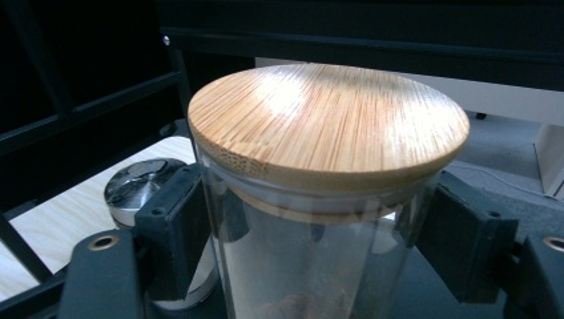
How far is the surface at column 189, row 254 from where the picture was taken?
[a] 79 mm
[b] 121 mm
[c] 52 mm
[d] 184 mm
[a] 79 mm

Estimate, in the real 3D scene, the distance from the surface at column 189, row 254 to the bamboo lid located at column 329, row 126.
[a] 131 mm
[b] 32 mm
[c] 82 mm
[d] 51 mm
[d] 51 mm

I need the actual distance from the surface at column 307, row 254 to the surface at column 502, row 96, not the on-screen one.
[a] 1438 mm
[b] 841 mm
[a] 1438 mm

